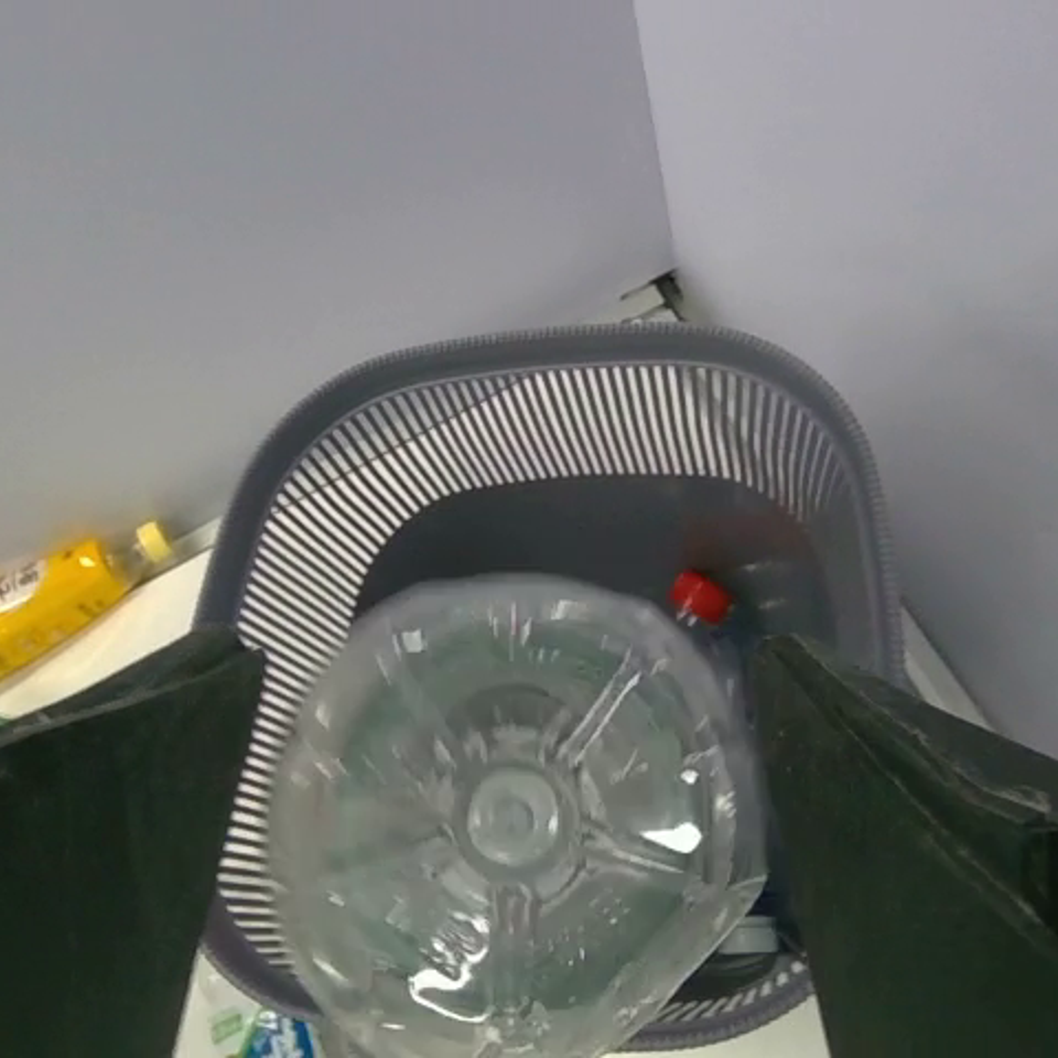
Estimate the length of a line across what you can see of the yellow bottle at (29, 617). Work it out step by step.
Physical size ≈ 6.6 cm
Edge pixels: (7, 573), (47, 651)
Size in pixels = √((47 - 7)² + (651 - 573)²) = 88 px
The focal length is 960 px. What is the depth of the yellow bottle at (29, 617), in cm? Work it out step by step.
Distance from the camera = focal length · physical size / size in pixels = 960 · 6.6 / 88 = 72.0 cm
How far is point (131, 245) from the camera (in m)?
0.566
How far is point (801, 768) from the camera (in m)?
0.127
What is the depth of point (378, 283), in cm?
65.7
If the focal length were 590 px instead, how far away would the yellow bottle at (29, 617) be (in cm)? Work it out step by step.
Distance from the camera = focal length · physical size / size in pixels = 590 · 6.6 / 88 = 44.2 cm
